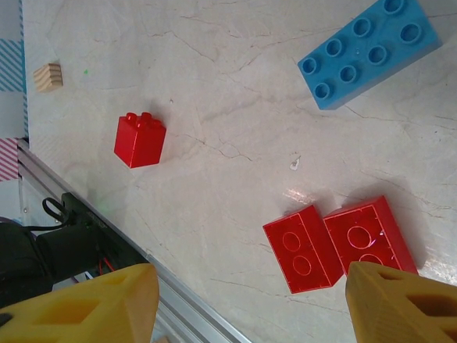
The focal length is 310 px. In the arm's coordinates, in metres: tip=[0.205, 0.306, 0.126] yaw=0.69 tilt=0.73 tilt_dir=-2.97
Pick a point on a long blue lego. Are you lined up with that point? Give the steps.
Long blue lego: at (367, 45)
Going straight down, the gripper lands at: (356, 211)
Offset right in the picture ≈ 0.003 m
Offset up in the picture ≈ 0.086 m
Picture right, in the arm's axes = (cos(yaw), sin(yaw)) = (cos(0.69), sin(0.69)) = (0.771, 0.637)
Picture up, in the arm's axes = (-sin(yaw), cos(yaw)) = (-0.637, 0.771)
Move = offset right · picture right + offset up · picture up = 0.003 · (0.771, 0.637) + 0.086 · (-0.637, 0.771) = (-0.052, 0.068) m
Target = tip + move = (0.205, 0.306) + (-0.052, 0.068) = (0.153, 0.374) m
Distance to move = √((-0.052)² + 0.068²) = 0.086 m
Lined up (within 0.02 m)? 0.086 ≥ 0.02, so no
